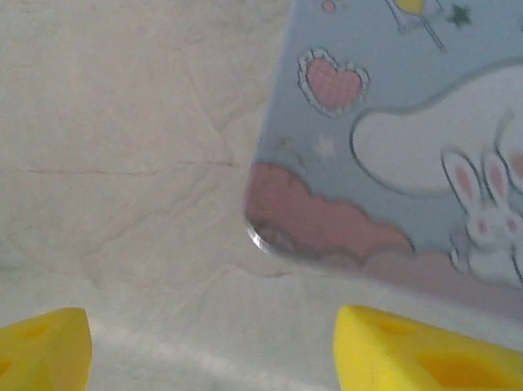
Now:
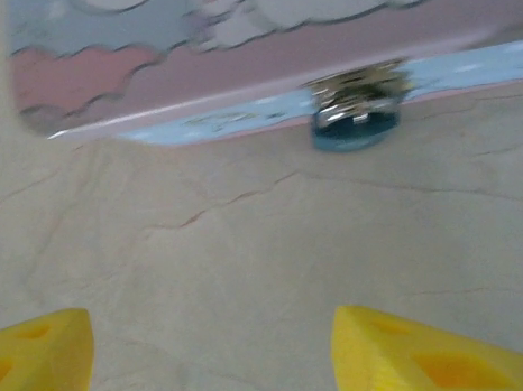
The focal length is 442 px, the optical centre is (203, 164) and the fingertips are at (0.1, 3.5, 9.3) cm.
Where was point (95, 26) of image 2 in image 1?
[361, 186]
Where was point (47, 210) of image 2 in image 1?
[132, 204]
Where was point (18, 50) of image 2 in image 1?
[270, 163]
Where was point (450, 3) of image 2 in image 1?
out of view
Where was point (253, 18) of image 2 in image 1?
[512, 267]
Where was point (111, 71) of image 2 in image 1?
[361, 235]
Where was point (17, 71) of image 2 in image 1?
[261, 180]
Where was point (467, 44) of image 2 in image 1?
out of view
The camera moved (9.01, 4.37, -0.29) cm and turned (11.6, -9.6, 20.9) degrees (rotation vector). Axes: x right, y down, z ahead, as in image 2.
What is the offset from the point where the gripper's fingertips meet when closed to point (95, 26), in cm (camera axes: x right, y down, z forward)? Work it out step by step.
Match in image 1: (361, 186)
Lens distortion: small
With the camera's turn undone = (361, 186) rotated by (-11.6, 9.6, -20.9) degrees = (467, 202)
Shift in x = 467 - 95 = 372 px
Pixels from centre = 467 - 203 = 264 px
Depth = (focal length * move right - pixels from centre * move ahead) / shift = (442 * 9.01 - 264 * (-0.29)) / 372 = (3982.42 - (-76.56)) / 372 = 4058.98 / 372 = 10.9 cm
Right of the camera = (x - centre x) * depth / focal length = (95 - 203) * 10.9 / 442 = -2.7 cm
Down from the camera = (y - centre y) * depth / focal length = (26 - 164) * 10.9 / 442 = -3.4 cm
Offset = (right, down, depth) - fingertips = (-2.7, -3.4, 10.9) - (0.1, 3.5, 9.3) = (-2.8, -6.9, 1.6) cm
Between the fingers? no
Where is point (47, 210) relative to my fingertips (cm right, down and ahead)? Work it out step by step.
Match in image 1: (132, 204)
Lens distortion: small
With the camera's turn undone = (132, 204) rotated by (-11.6, 9.6, -20.9) degrees = (240, 305)
Shift in x = 240 - 47 = 193 px
Pixels from centre = 240 - 203 = 37 px
Depth = (focal length * move right - pixels from centre * move ahead) / shift = (442 * 9.01 - 37 * (-0.29)) / 193 = (3982.42 - (-10.73)) / 193 = 3993.15 / 193 = 20.7 cm
Right of the camera = (x - centre x) * depth / focal length = (47 - 203) * 20.7 / 442 = -7.3 cm
Down from the camera = (y - centre y) * depth / focal length = (210 - 164) * 20.7 / 442 = 2.2 cm
Offset = (right, down, depth) - fingertips = (-7.3, 2.2, 20.7) - (0.1, 3.5, 9.3) = (-7.4, -1.3, 11.4) cm
Between the fingers? no
